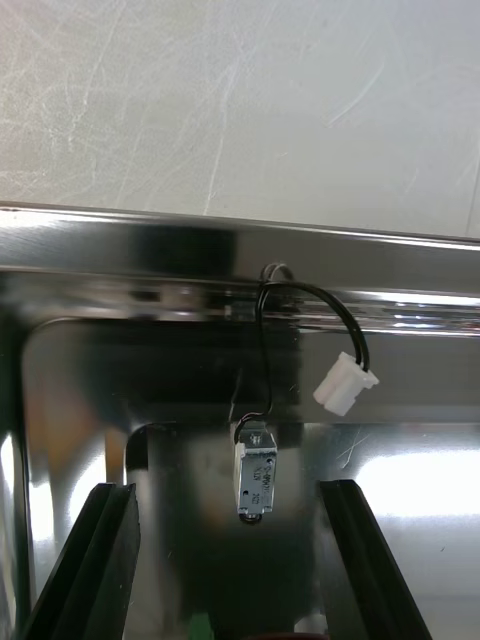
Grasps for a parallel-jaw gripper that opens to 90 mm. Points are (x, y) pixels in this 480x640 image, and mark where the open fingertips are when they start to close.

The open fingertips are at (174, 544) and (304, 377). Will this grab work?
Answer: No

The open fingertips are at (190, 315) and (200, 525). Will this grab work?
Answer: No

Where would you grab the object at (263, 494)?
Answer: [[195, 465], [302, 460]]

